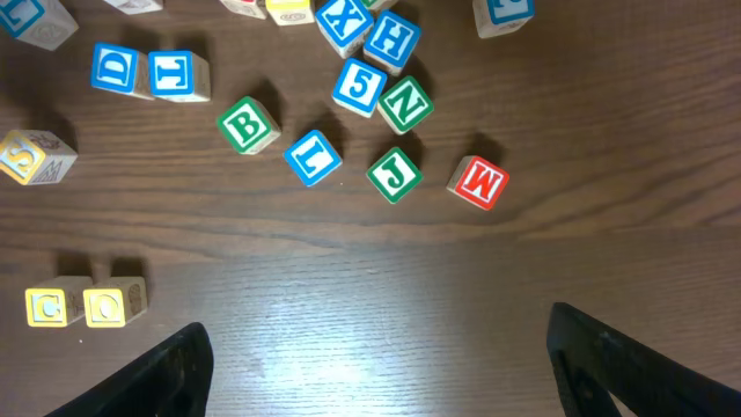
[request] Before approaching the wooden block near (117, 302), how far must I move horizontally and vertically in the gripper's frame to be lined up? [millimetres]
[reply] 189 millimetres to the left, 111 millimetres down
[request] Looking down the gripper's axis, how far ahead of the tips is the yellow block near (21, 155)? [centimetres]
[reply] approx. 18.6 centimetres
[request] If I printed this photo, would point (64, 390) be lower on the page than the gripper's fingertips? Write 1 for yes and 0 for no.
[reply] 1
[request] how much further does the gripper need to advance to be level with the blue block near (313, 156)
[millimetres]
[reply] approx. 185 millimetres
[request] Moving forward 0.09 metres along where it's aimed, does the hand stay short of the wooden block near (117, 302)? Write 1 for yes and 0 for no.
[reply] 1
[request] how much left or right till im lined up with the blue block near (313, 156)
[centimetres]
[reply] 3.9 centimetres to the left
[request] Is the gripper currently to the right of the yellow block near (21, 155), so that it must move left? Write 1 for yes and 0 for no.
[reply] 1
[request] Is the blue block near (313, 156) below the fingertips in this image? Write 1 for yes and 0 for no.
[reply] 0
